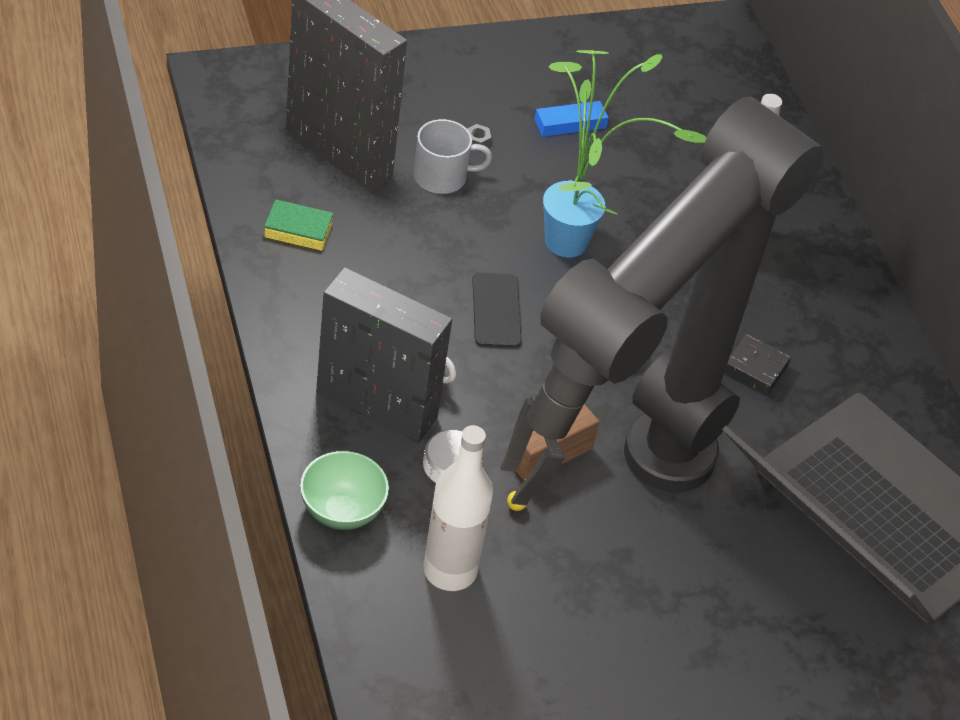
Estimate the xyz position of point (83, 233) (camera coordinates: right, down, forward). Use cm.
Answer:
(-85.3, -27.2, 430.2)

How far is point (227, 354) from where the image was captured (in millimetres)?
4129

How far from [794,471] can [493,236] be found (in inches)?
24.67

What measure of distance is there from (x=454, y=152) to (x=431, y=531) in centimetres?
82.7

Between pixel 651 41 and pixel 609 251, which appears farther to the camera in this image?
pixel 651 41

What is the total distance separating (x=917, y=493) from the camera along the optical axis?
2939 millimetres

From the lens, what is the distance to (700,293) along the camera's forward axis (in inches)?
104.19

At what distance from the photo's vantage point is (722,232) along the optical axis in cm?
242.4

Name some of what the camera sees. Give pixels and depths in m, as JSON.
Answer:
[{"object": "mug", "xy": [445, 156], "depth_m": 3.187}]

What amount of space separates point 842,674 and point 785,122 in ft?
2.557

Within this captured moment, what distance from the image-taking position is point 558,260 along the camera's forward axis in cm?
318.1

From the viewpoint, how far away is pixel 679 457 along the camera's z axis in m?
2.885

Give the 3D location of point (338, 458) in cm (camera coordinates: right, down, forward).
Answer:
(-20.0, 13.9, 282.5)

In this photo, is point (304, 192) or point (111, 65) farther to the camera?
point (304, 192)

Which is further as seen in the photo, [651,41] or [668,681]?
[651,41]

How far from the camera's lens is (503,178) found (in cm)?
328.7

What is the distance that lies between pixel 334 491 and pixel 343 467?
36 mm

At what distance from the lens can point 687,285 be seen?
3.176 metres
